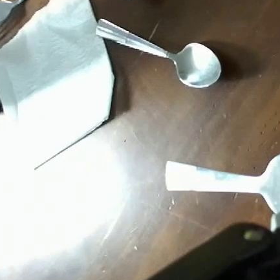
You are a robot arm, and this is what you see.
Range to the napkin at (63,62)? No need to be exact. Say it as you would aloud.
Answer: fifty-two centimetres
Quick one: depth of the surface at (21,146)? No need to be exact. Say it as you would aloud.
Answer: fifty-eight centimetres
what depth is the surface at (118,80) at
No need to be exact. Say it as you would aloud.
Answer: forty-seven centimetres
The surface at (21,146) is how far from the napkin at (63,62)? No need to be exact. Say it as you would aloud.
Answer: twelve centimetres
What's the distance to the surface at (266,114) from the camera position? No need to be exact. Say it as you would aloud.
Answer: thirty-five centimetres
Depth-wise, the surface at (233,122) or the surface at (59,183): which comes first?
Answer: the surface at (233,122)
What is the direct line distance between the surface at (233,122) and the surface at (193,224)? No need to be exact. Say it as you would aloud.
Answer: ten centimetres
